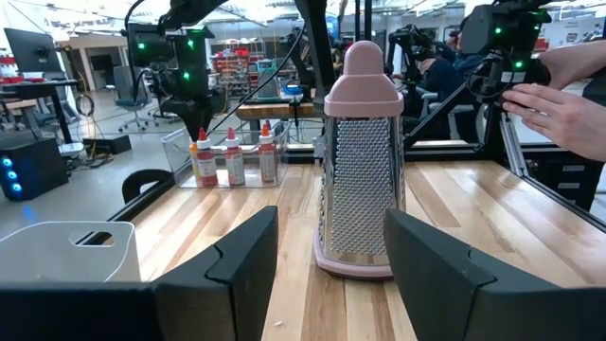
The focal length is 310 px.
Left or right: where is the grater near 363,179 relative to the jaws?
right
